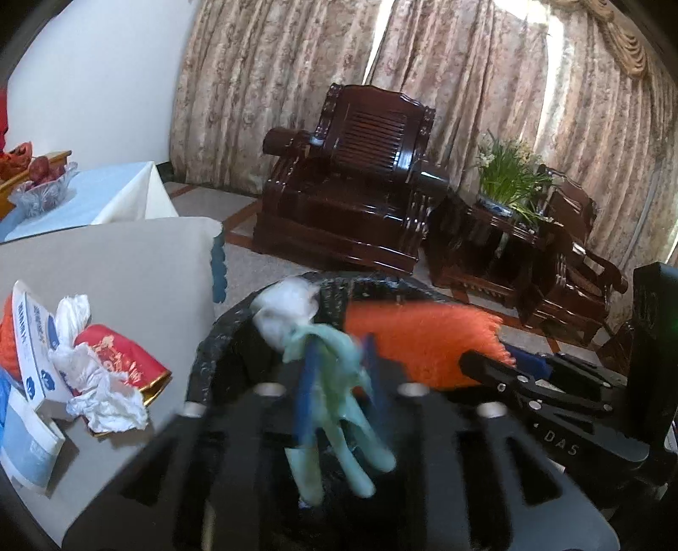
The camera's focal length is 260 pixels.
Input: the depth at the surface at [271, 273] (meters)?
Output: I'd estimate 1.173 m.
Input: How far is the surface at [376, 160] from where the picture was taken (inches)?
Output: Estimated at 59.6 in.
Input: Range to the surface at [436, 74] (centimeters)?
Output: Maybe 127.4 cm.
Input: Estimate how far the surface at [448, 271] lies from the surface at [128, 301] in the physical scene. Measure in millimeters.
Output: Around 1412 mm.
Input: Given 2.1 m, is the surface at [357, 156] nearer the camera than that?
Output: yes
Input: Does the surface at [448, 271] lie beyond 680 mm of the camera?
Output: yes
